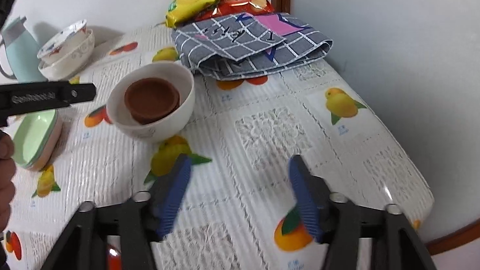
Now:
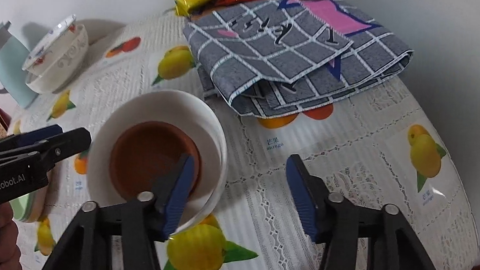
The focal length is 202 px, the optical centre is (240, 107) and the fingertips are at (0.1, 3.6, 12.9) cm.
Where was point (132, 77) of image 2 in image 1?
[132, 66]
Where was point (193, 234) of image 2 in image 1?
[171, 151]
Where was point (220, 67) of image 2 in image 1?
[194, 50]
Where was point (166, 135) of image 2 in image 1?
[160, 86]
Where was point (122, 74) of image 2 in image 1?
[124, 65]
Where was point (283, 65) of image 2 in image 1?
[233, 52]
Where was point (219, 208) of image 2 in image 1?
[188, 128]
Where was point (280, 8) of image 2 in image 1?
[237, 20]
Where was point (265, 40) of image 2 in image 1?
[225, 40]
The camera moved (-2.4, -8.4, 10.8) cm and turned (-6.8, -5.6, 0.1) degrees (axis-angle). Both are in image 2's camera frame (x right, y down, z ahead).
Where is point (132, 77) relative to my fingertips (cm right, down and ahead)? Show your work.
Match in image 1: (132, 66)
Lens distortion: too large to triangulate
Depth by eye ~ 27.6 cm
Right of the camera ~ -16.6 cm
Down from the camera ~ -4.6 cm
Offset = (right, down, depth) - fingertips = (-16.6, -4.6, 27.6) - (0.1, 3.6, 12.9) = (-16.7, -8.2, 14.7) cm
Between the fingers? no
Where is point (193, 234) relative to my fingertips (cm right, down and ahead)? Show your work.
Match in image 1: (171, 151)
Lens distortion: too large to triangulate
Depth by eye ~ 14.4 cm
Right of the camera ~ -4.0 cm
Down from the camera ~ 10.9 cm
Offset = (right, down, depth) - fingertips = (-4.0, 10.9, 14.4) - (0.1, 3.6, 12.9) = (-4.1, 7.3, 1.5) cm
Between the fingers? no
